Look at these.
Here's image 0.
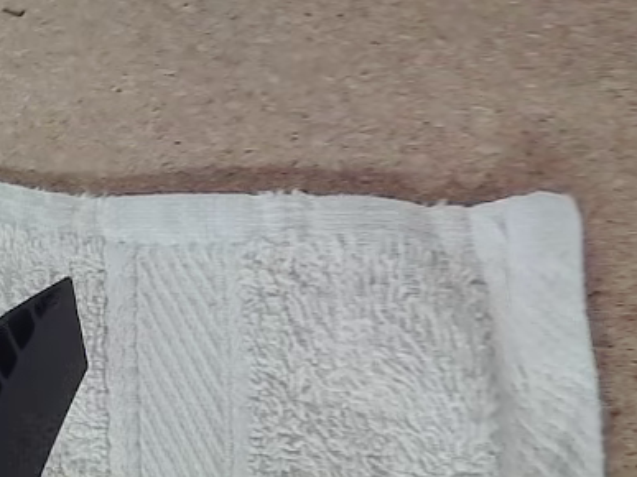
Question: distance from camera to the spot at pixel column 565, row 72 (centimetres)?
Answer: 15.2

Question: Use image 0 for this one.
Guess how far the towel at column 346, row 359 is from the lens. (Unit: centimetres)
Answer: 15.7

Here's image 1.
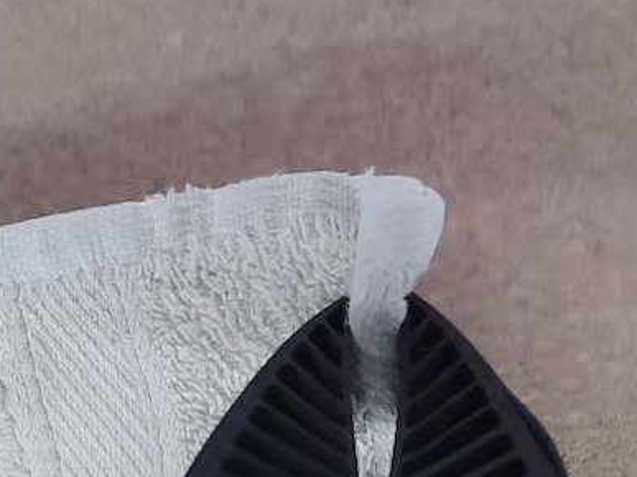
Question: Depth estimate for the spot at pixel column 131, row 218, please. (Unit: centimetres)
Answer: 14.7

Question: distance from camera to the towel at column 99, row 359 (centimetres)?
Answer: 14.6

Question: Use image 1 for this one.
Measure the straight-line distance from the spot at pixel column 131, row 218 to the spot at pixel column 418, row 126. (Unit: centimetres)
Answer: 5.1

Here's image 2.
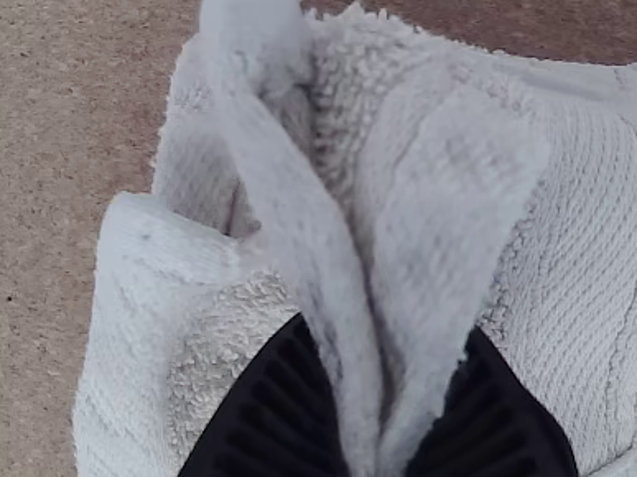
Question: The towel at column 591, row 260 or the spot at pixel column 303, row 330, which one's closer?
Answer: spot at pixel column 303, row 330

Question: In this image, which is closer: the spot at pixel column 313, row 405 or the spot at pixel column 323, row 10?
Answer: spot at pixel column 313, row 405

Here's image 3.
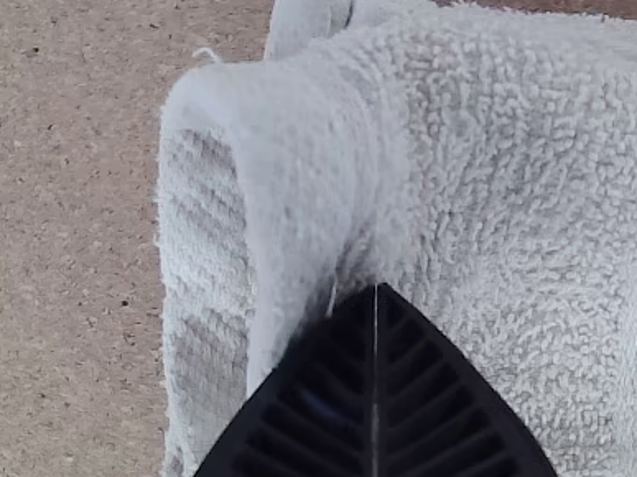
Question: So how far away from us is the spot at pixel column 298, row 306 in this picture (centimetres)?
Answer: 14.0

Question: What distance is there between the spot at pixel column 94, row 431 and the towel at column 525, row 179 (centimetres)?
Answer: 9.9

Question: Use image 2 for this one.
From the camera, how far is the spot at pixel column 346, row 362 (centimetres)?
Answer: 13.0

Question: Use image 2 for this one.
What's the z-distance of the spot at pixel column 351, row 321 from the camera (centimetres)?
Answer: 13.3

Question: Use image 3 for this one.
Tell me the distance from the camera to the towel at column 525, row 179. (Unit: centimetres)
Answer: 16.0

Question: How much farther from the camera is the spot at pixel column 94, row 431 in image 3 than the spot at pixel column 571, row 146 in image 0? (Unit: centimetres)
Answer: 2.6

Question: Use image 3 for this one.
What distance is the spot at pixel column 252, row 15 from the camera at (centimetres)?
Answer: 16.9

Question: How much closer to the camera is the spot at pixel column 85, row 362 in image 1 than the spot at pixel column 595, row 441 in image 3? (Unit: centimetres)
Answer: 2.4

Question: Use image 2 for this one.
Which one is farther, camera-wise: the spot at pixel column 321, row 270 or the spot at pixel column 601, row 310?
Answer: spot at pixel column 601, row 310

